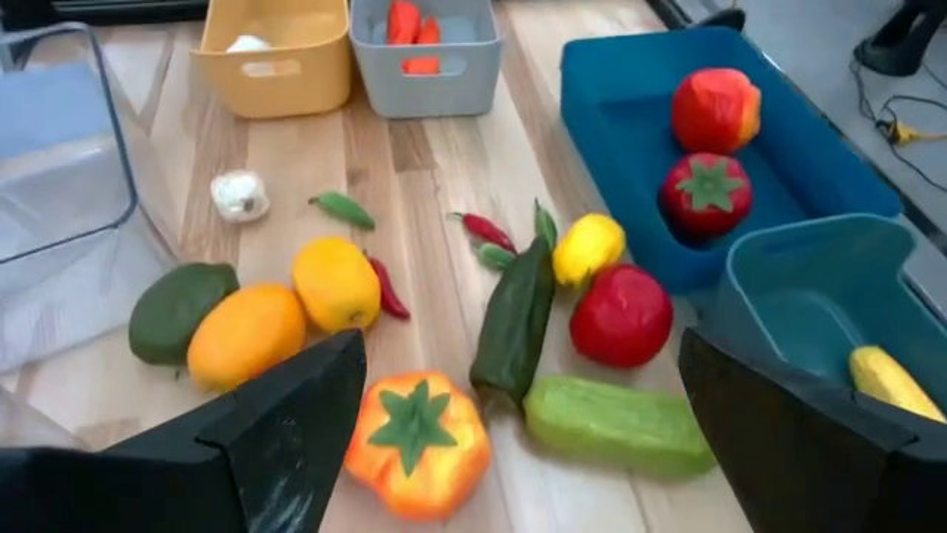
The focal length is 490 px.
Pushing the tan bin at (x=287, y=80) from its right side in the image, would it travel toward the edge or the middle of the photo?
the edge
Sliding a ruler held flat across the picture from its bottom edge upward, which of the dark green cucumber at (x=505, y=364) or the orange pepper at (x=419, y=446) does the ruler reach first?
the orange pepper
